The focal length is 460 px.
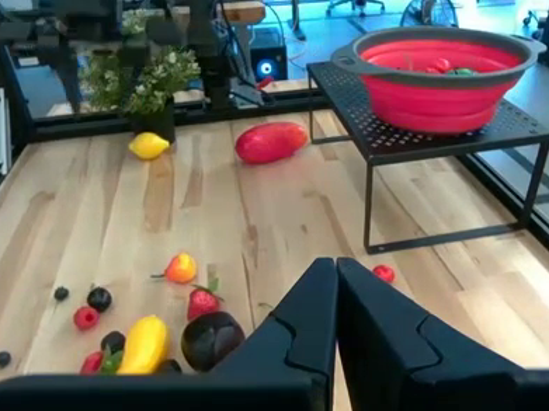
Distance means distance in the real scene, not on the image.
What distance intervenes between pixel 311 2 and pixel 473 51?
13.022 feet

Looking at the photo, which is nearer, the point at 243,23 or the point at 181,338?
the point at 181,338

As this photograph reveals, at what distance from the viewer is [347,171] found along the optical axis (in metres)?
0.708

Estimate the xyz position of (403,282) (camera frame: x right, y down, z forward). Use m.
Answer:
(0.144, 0.085, 0.499)

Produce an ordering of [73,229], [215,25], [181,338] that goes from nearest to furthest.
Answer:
[181,338] < [73,229] < [215,25]

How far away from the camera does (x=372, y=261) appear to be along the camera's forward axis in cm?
53.1

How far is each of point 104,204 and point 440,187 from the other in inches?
19.23

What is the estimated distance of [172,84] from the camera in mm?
723

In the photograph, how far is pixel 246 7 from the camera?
174.5 centimetres

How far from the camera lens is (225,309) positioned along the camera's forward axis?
0.487 meters

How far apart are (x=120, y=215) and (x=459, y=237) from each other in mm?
456

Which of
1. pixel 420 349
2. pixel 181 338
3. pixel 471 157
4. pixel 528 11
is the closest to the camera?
pixel 420 349

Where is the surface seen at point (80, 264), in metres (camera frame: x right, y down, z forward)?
(-0.235, 0.072, 0.566)

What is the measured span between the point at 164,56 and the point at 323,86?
10.08 inches

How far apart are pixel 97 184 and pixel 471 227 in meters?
0.552

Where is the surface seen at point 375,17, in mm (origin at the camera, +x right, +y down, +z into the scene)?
(892, -1653, 3965)

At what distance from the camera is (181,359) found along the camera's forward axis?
43.9cm

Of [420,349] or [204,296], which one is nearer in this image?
[420,349]

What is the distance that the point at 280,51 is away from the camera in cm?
241.4

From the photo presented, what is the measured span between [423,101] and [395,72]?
4.4cm

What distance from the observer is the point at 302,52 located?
3.357 meters

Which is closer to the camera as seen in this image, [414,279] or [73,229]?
[414,279]

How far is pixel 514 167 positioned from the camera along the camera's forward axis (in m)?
0.677
